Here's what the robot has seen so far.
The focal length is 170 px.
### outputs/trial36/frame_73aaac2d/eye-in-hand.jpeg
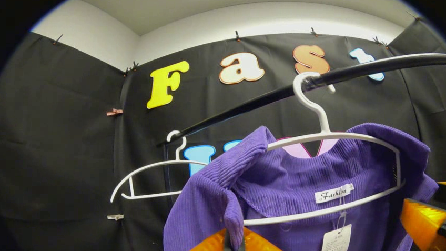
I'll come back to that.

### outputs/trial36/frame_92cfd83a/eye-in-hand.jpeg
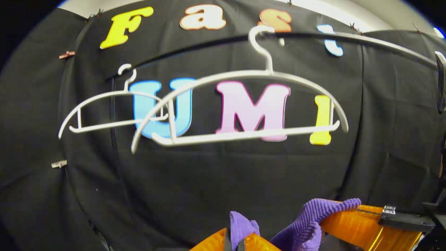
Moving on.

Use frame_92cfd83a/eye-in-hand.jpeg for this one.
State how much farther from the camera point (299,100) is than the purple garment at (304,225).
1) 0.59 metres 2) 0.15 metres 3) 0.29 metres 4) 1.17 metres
1
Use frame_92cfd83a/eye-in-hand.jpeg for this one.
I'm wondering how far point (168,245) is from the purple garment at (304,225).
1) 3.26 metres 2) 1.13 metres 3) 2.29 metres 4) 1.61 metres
2
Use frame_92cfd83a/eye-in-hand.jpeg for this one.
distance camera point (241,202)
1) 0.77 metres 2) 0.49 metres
1
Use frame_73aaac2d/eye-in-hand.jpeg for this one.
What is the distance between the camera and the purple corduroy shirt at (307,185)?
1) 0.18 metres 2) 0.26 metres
1
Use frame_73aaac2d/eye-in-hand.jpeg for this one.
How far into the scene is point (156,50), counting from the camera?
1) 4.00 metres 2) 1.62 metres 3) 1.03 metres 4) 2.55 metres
2
